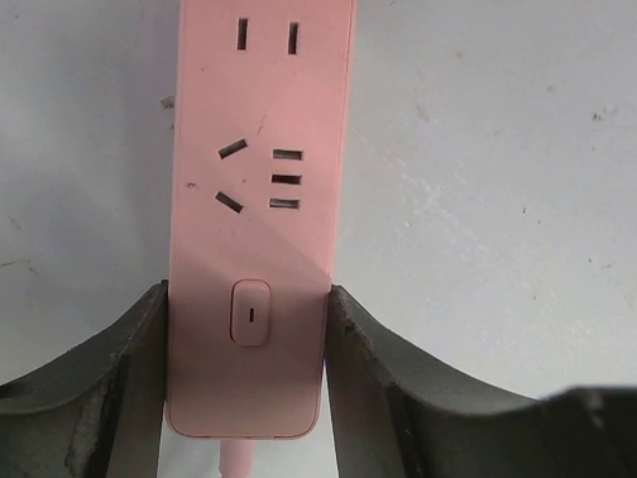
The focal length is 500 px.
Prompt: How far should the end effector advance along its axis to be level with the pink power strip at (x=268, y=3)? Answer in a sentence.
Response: Projected onto the approach axis, the distance from the fingertips to the pink power strip at (x=268, y=3) comes to 4.2 cm.

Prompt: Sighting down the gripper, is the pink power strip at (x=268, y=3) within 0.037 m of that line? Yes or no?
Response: no

